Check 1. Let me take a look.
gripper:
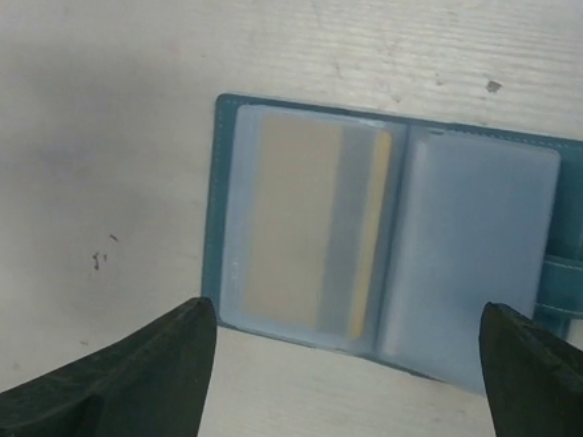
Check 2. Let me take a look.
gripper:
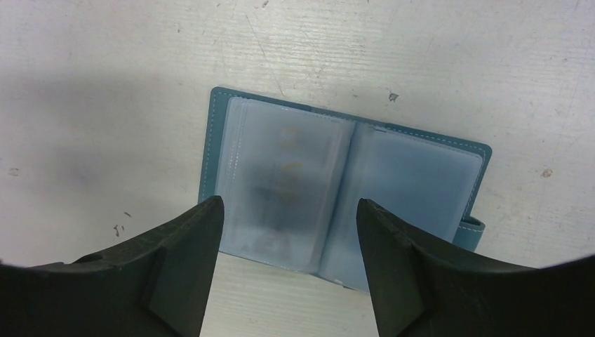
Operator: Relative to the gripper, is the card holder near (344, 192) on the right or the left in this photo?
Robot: right
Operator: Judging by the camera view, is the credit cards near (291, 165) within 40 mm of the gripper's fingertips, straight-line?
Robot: yes
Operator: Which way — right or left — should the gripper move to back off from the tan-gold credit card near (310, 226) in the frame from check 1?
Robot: right
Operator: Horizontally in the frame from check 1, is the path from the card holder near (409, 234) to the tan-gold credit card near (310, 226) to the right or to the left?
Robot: left
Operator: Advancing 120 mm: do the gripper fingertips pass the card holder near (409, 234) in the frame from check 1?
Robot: yes
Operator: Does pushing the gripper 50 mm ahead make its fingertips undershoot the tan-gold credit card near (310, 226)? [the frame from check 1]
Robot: yes
